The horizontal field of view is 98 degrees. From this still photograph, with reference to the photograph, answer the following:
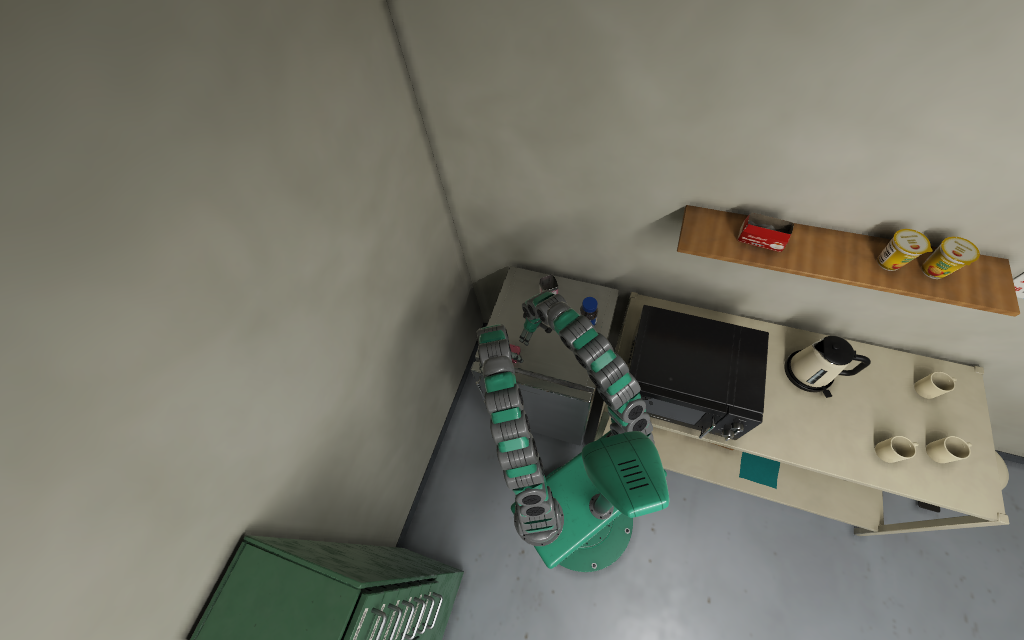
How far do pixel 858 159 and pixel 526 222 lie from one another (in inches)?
44.58

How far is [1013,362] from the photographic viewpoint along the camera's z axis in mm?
1728

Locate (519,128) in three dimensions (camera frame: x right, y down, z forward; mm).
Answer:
(25, -647, 1500)

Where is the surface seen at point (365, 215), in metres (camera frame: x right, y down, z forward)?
(-0.465, -0.332, 1.409)

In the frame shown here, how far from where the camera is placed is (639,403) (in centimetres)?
138.9

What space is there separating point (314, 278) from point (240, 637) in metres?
0.911

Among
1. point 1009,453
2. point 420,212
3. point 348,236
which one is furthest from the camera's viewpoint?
point 1009,453

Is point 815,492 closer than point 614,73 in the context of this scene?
No

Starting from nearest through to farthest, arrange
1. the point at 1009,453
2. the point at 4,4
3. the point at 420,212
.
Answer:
the point at 4,4 → the point at 420,212 → the point at 1009,453

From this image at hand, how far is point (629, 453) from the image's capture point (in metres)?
1.032

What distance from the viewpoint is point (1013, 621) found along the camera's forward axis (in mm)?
2054

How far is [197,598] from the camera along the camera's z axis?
110.9 centimetres

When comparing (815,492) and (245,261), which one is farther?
(815,492)

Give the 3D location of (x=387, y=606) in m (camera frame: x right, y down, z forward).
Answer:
(-0.356, 0.819, 1.268)

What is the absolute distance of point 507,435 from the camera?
1.211 meters

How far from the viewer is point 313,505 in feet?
4.963

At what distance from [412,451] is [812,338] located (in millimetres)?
1929

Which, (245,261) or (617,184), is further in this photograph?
(617,184)

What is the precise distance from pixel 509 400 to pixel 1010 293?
4.901 feet

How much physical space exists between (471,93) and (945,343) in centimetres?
204.8

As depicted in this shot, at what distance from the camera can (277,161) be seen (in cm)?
103.0

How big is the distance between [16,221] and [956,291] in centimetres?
212.6

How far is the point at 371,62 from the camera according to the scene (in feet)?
4.148
